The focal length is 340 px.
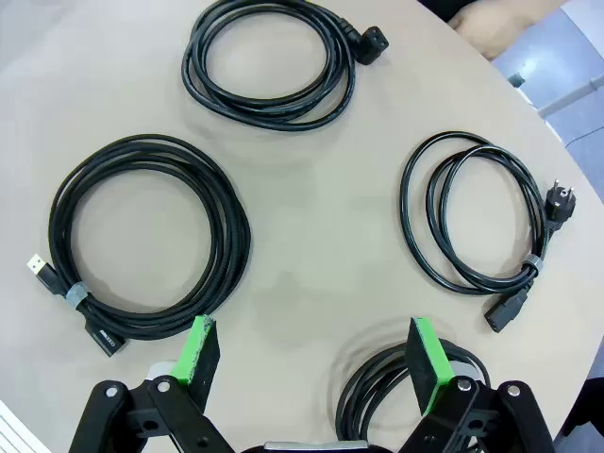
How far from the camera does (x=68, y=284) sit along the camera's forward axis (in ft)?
0.675

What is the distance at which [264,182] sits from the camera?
258mm

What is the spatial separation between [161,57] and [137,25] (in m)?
0.053

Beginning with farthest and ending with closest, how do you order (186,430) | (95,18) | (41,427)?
(95,18), (41,427), (186,430)

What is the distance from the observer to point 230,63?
26.4 centimetres

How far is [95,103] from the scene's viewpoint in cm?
24.0

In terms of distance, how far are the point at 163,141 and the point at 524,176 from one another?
0.335 m

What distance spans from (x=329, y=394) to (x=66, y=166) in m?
0.282

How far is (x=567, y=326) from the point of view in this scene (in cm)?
30.0

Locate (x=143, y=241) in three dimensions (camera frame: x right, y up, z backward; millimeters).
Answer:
(-120, -5, -237)

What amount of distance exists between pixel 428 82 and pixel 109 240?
316 millimetres

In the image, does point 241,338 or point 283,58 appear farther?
point 283,58

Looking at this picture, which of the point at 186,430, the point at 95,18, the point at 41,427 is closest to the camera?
the point at 186,430

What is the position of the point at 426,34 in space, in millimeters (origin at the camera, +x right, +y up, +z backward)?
(128, 211, -303)

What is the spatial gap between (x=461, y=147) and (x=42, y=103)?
394 mm

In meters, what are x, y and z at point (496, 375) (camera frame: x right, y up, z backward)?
(0.186, -0.136, -0.275)

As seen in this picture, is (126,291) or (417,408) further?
(417,408)

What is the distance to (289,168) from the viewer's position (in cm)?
26.2

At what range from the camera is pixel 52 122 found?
9.11 inches

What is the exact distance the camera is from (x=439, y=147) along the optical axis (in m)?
0.288

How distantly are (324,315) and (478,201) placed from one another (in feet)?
0.579

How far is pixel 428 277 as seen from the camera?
273mm
